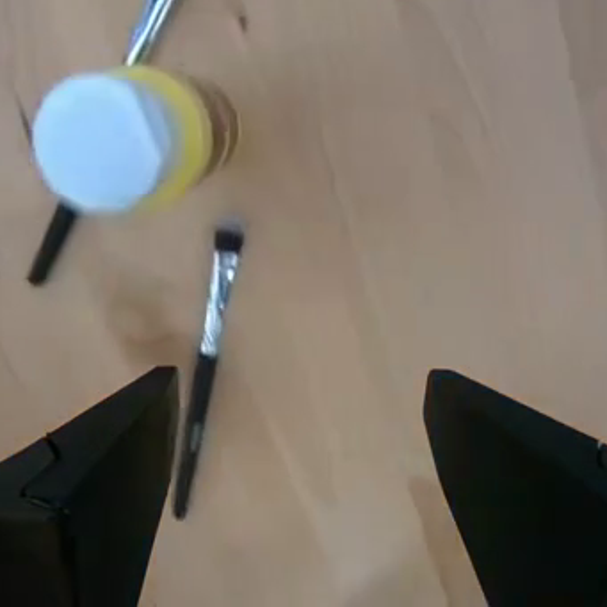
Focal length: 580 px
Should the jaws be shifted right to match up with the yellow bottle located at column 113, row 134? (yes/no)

No

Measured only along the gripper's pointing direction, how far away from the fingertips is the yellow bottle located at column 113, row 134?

1.7 cm

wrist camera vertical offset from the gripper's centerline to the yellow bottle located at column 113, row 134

4.6 cm up

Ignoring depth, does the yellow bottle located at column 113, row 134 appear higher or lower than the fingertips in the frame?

Higher

